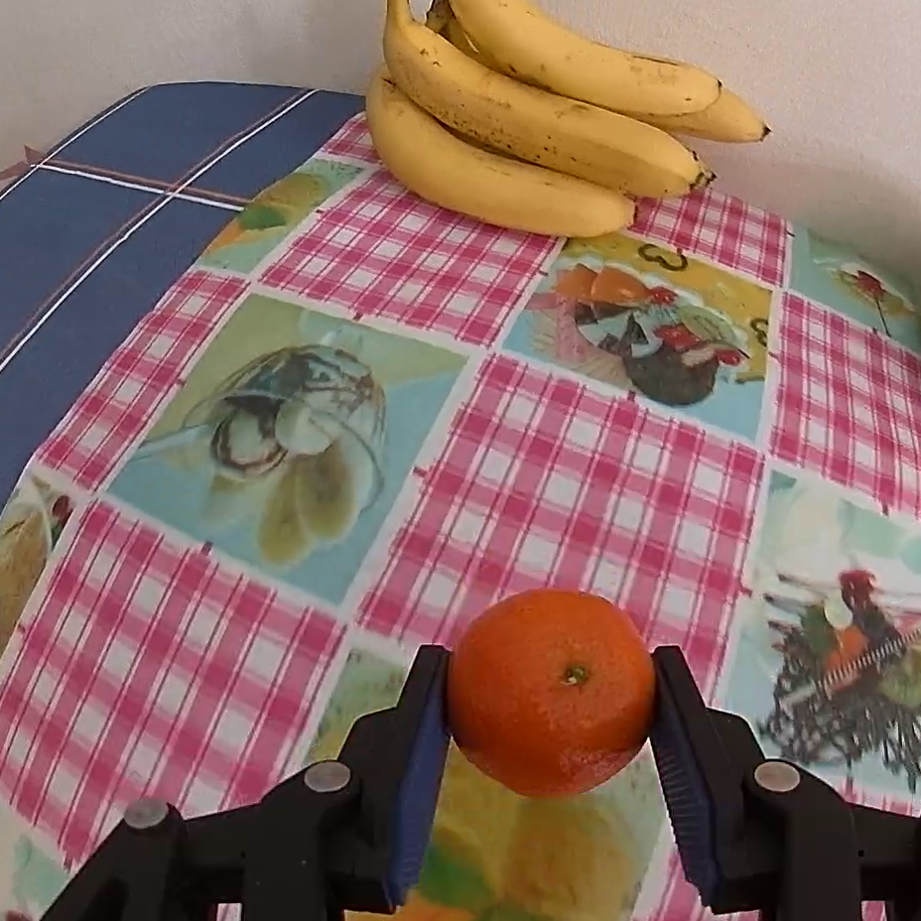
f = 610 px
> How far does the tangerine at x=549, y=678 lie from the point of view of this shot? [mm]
96 mm
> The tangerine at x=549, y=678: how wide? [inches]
1.4 in
